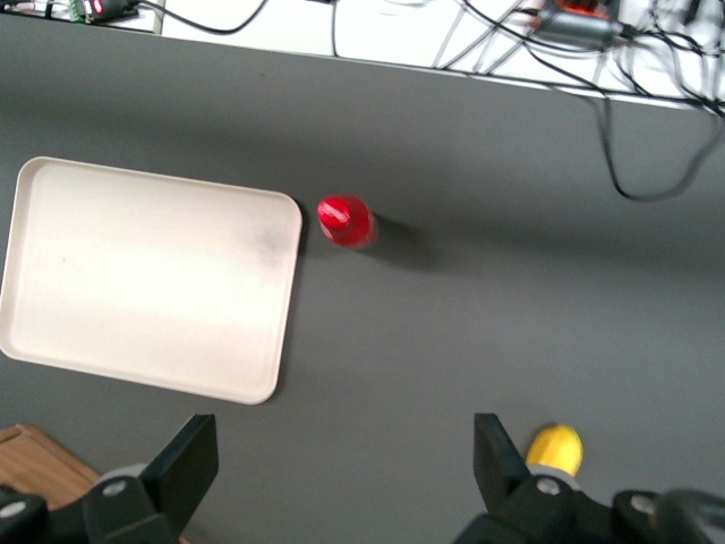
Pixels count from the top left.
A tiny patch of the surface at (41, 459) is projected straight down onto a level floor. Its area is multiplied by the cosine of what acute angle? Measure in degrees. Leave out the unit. 82
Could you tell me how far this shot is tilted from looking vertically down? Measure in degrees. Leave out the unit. 4
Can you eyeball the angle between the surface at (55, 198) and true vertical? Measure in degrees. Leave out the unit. 90
